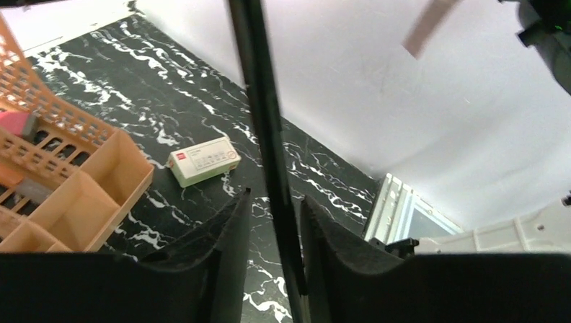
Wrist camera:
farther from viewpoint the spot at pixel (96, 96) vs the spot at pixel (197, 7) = the spot at pixel (197, 7)
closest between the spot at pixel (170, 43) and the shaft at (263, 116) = the shaft at (263, 116)
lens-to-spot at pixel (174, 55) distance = 28 inches
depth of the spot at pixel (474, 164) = 25 inches
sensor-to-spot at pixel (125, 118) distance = 22 inches
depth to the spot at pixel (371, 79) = 24 inches
